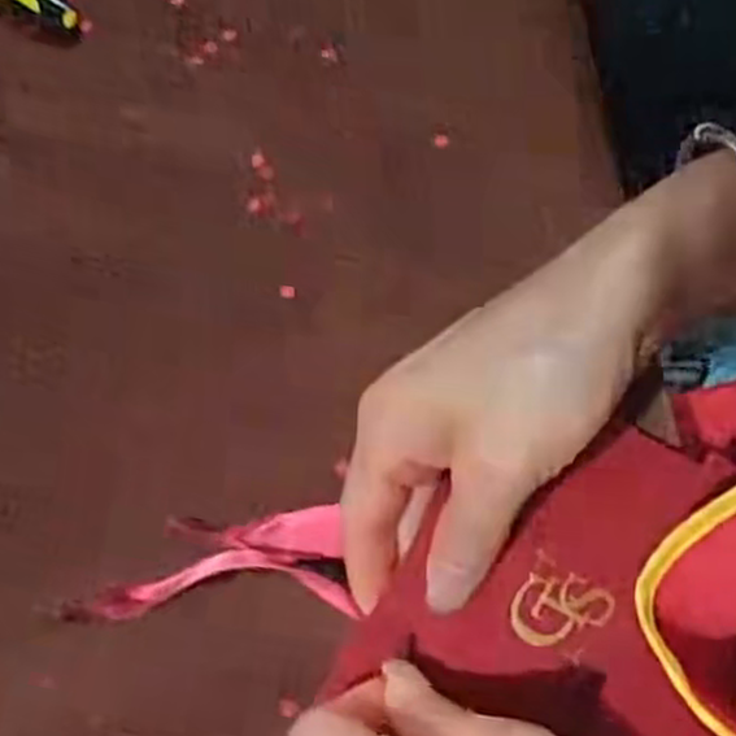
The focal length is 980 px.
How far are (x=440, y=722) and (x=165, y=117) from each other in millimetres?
283

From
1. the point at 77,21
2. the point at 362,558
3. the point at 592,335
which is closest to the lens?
the point at 592,335

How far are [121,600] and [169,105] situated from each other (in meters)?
0.213

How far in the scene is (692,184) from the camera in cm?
27.7

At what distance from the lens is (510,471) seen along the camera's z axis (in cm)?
27.0

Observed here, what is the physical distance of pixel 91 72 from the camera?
0.415 meters

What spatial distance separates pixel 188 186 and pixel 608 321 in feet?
0.781

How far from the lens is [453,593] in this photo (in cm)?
29.1

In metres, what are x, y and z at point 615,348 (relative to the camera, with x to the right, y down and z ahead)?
(0.067, -0.005, 0.262)

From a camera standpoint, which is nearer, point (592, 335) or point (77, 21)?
point (592, 335)

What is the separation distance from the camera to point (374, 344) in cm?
46.1

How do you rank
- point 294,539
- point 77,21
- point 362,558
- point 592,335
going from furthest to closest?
point 77,21, point 294,539, point 362,558, point 592,335

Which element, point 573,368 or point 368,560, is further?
point 368,560

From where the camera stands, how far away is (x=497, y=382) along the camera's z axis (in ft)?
0.872

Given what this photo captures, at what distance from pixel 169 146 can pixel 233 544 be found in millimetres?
190

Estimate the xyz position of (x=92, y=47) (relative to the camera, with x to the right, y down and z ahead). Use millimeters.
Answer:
(-114, -134, 415)

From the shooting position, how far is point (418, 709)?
26.8 centimetres

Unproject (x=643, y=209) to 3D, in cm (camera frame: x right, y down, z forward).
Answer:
(7.8, -4.5, 27.5)

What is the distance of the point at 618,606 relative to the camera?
30.4 cm

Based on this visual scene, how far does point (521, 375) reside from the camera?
26.5 cm

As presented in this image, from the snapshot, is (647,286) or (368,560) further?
(368,560)

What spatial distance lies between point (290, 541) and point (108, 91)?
212mm
